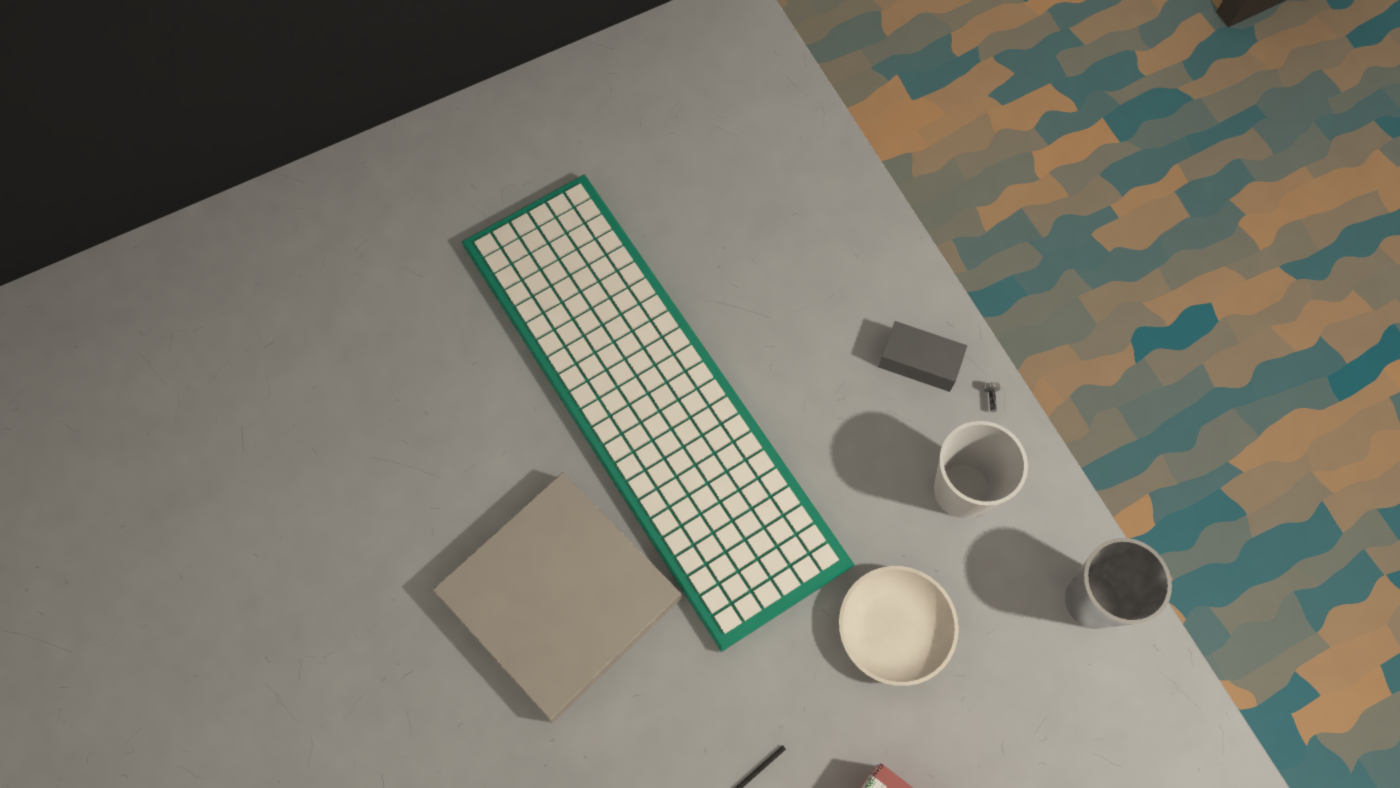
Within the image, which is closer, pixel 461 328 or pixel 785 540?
pixel 785 540

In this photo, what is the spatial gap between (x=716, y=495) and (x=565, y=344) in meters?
0.189

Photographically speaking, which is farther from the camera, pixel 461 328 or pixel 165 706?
pixel 461 328

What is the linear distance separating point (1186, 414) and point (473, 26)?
47.86 inches

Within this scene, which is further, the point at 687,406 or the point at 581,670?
the point at 687,406

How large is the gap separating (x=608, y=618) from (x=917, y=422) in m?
0.314

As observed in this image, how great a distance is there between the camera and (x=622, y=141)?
3.719ft

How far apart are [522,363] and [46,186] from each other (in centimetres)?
42.0

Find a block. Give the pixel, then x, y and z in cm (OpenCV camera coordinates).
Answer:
(922, 356), at (19.1, -3.2, 103.0)

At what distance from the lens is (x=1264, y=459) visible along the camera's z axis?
1.755m

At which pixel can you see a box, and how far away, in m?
(557,596), 0.961 m

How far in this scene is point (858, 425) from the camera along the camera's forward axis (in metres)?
1.036

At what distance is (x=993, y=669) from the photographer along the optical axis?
965 millimetres

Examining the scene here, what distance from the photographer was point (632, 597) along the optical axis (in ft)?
3.151

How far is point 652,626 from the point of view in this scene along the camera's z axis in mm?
975

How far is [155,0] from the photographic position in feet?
2.921

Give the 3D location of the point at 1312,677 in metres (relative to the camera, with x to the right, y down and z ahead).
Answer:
(0.843, 0.390, 1.648)

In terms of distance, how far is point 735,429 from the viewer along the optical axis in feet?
3.337

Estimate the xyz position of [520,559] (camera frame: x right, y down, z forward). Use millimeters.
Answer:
(-146, 134, 971)
